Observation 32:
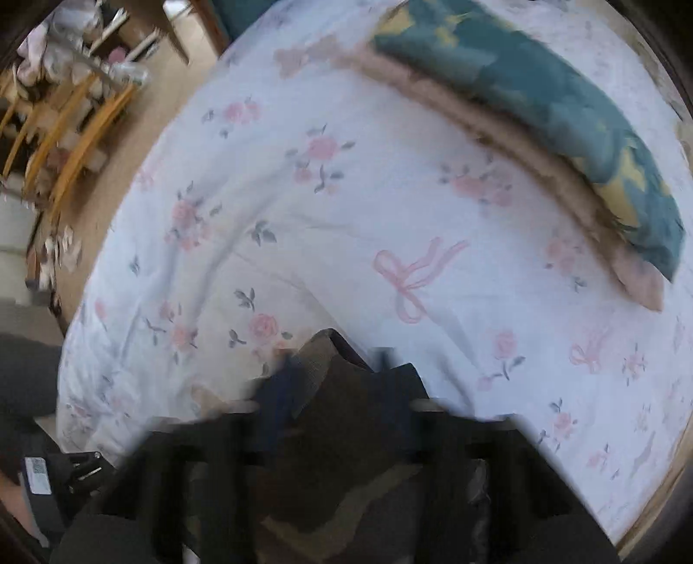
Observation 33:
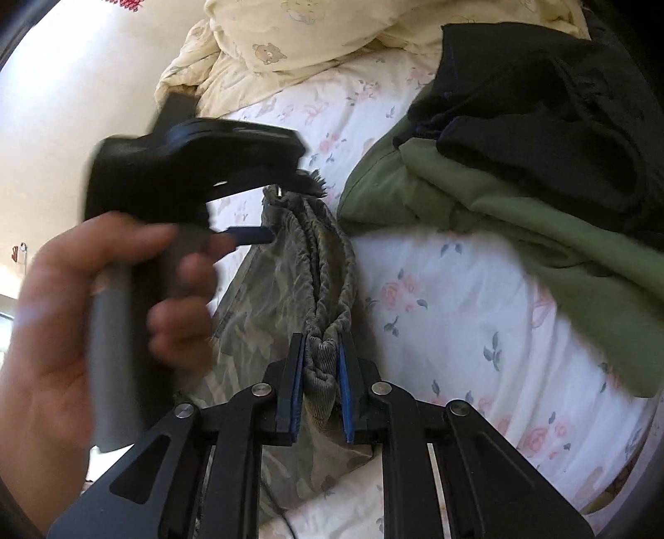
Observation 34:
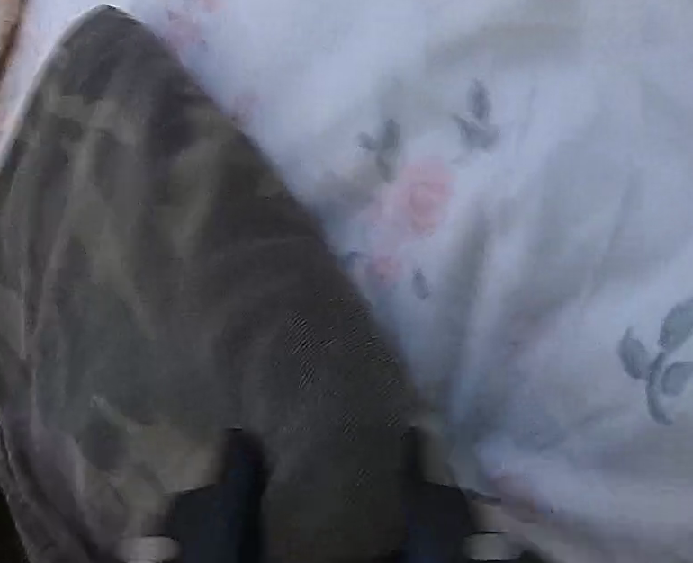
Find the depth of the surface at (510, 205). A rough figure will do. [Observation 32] About 11 cm from the camera.
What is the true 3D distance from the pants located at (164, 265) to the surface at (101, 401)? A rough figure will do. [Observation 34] About 5 cm.
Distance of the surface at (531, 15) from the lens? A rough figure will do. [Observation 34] 11 cm or so.
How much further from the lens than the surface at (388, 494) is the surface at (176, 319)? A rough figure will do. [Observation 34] Close to 4 cm.
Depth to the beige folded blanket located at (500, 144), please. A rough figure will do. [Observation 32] Roughly 11 cm.
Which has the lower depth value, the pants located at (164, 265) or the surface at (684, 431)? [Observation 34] The surface at (684, 431) is the nearer one.
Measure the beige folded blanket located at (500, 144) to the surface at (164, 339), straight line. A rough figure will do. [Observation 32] I get 22 cm.
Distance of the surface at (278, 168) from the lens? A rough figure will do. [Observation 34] The camera is 16 cm from the surface at (278, 168).
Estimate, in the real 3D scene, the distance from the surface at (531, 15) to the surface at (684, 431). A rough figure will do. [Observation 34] Roughly 10 cm in a straight line.
